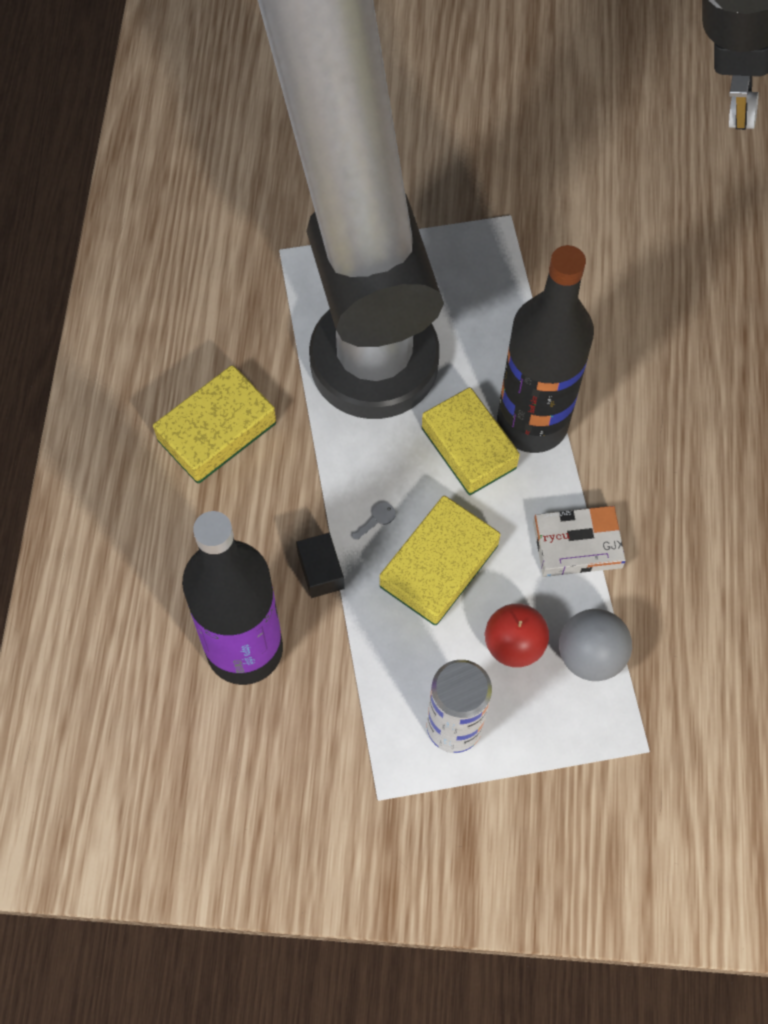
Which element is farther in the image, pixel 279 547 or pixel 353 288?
pixel 279 547

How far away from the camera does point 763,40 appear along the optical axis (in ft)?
3.793

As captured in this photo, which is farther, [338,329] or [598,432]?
[598,432]

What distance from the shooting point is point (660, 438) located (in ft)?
4.918

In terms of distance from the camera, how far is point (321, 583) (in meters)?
1.395

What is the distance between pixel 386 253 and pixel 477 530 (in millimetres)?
302

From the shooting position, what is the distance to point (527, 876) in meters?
1.319

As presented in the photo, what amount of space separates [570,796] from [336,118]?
0.658 m

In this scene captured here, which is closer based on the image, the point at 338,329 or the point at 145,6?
the point at 338,329

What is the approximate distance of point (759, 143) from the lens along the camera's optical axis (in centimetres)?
165.0

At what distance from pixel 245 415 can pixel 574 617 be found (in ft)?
1.288

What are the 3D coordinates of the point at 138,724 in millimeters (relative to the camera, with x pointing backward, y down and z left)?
(-1374, 203, 235)

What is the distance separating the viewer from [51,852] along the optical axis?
132.5 cm

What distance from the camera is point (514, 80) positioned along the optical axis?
5.526ft

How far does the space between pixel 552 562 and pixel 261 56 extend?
72.2 cm

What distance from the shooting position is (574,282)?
1235mm

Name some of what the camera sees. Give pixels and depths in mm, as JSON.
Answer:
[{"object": "key", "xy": [377, 518], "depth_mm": 1455}, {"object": "ball", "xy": [595, 645], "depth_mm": 1335}]

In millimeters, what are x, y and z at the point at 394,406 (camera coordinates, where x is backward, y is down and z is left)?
(-1480, -109, -11)
